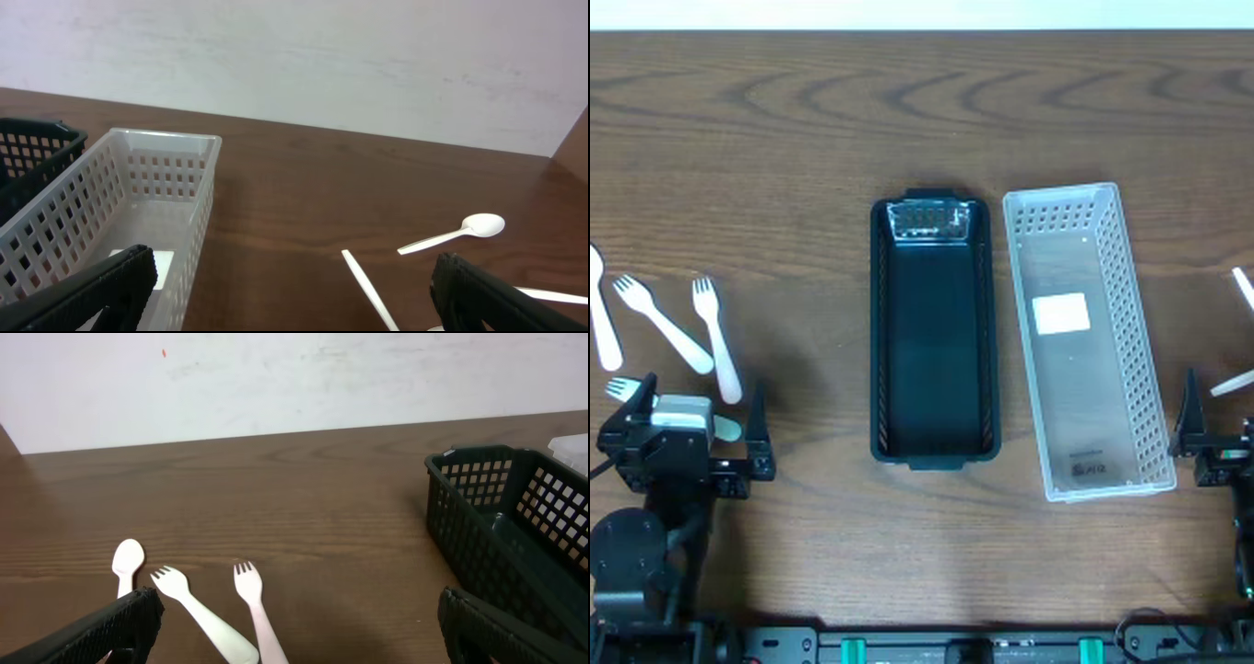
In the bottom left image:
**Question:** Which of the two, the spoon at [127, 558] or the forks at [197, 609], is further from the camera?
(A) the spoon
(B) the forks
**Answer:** A

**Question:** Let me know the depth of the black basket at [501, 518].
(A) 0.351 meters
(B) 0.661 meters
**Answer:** A

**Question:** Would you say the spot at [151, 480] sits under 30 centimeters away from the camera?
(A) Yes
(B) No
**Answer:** B

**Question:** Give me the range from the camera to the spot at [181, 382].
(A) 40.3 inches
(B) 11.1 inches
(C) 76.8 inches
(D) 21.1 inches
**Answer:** D

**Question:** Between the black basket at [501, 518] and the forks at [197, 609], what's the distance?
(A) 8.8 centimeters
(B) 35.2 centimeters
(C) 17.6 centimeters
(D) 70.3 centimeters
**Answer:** B

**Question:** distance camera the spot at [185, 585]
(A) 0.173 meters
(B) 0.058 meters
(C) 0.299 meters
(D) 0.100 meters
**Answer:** C

